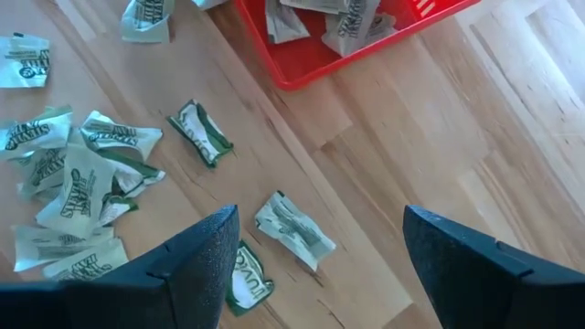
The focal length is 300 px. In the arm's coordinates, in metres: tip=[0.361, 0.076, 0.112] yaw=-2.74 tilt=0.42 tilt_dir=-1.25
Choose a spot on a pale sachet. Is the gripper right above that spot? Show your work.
Pale sachet: at (287, 225)
Spot straight below the gripper: (305, 199)
Offset right in the picture ~ -0.014 m
Offset up in the picture ~ -0.019 m
Picture right, in the arm's axes = (cos(yaw), sin(yaw)) = (cos(-2.74), sin(-2.74)) = (-0.920, -0.391)
Picture up, in the arm's axes = (-sin(yaw), cos(yaw)) = (0.391, -0.920)
Move = offset right * picture right + offset up * picture up = -0.014 * (-0.920, -0.391) + (-0.019) * (0.391, -0.920) = (0.005, 0.023) m
Target = tip + move = (0.361, 0.076) + (0.005, 0.023) = (0.366, 0.099) m
Distance to move = sqrt(0.005**2 + 0.023**2) = 0.024 m
Lined up (within 0.02 m)? 0.024 >= 0.02, so no
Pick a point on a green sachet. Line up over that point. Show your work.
Green sachet: at (194, 123)
Spot straight below the gripper: (305, 199)
Offset right in the picture ~ -0.083 m
Offset up in the picture ~ 0.056 m
Picture right, in the arm's axes = (cos(yaw), sin(yaw)) = (cos(-2.74), sin(-2.74)) = (-0.920, -0.391)
Picture up, in the arm's axes = (-sin(yaw), cos(yaw)) = (0.391, -0.920)
Move = offset right * picture right + offset up * picture up = -0.083 * (-0.920, -0.391) + 0.056 * (0.391, -0.920) = (0.098, -0.019) m
Target = tip + move = (0.361, 0.076) + (0.098, -0.019) = (0.459, 0.057) m
Distance to move = sqrt(0.098**2 + (-0.019)**2) = 0.100 m
Lined up to begin with (within 0.02 m)? 0.100 >= 0.02, so no
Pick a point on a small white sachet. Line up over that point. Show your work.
Small white sachet: at (84, 266)
Spot straight below the gripper: (305, 199)
Offset right in the picture ~ -0.157 m
Offset up in the picture ~ -0.046 m
Picture right, in the arm's axes = (cos(yaw), sin(yaw)) = (cos(-2.74), sin(-2.74)) = (-0.920, -0.391)
Picture up, in the arm's axes = (-sin(yaw), cos(yaw)) = (0.391, -0.920)
Move = offset right * picture right + offset up * picture up = -0.157 * (-0.920, -0.391) + (-0.046) * (0.391, -0.920) = (0.126, 0.104) m
Target = tip + move = (0.361, 0.076) + (0.126, 0.104) = (0.487, 0.180) m
Distance to move = sqrt(0.126**2 + 0.104**2) = 0.163 m
Lined up to begin with (within 0.02 m)? 0.163 >= 0.02, so no
